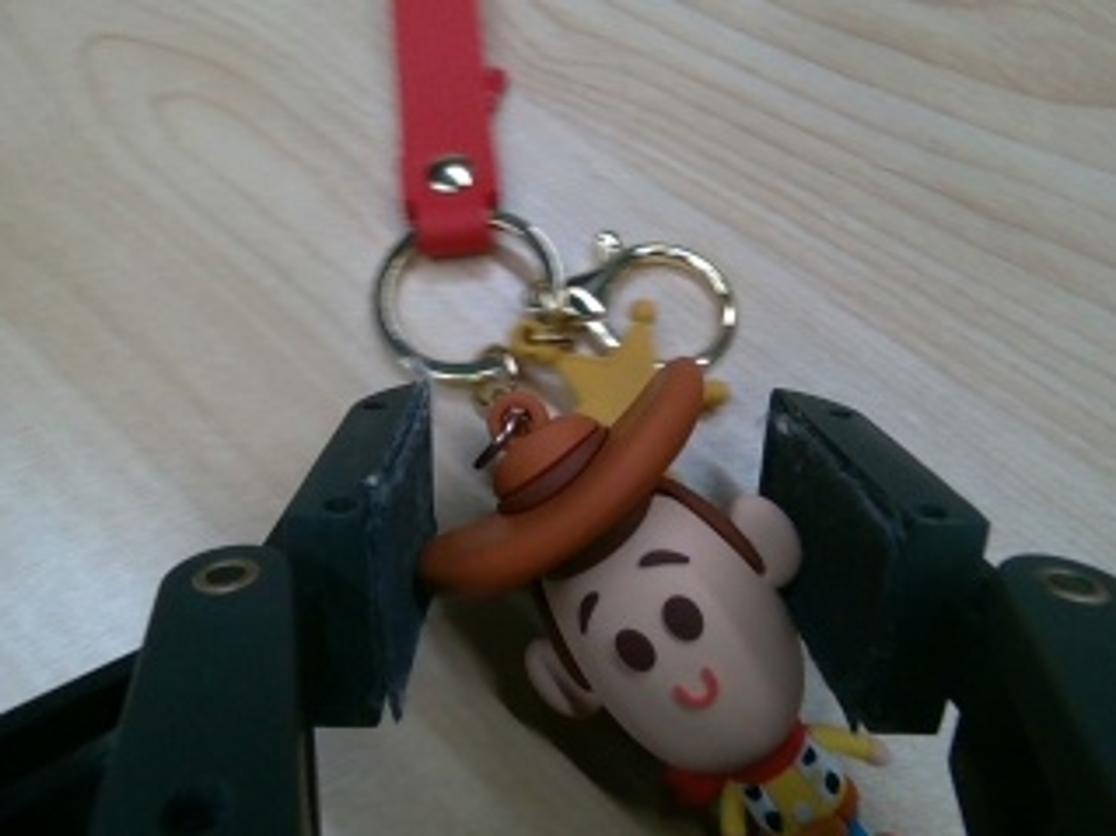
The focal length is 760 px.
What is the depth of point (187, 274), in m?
0.125
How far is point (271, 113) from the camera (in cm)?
13.7
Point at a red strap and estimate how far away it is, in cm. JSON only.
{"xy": [449, 85], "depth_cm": 13.3}
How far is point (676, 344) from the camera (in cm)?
12.1
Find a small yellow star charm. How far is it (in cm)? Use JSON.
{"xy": [603, 379], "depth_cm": 11.3}
